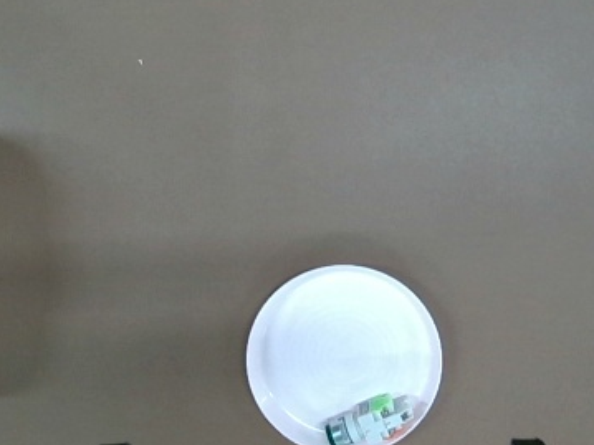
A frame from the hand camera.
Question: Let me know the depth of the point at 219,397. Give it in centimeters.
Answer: Approximately 63.8 centimeters.

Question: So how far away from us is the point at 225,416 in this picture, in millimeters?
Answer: I'd estimate 639 millimeters.

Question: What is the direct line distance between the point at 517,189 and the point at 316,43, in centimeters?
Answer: ~23.2 centimeters

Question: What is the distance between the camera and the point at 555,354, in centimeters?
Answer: About 59.5 centimeters.

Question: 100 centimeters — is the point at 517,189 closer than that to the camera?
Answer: Yes.

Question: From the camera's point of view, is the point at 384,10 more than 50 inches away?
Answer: No.

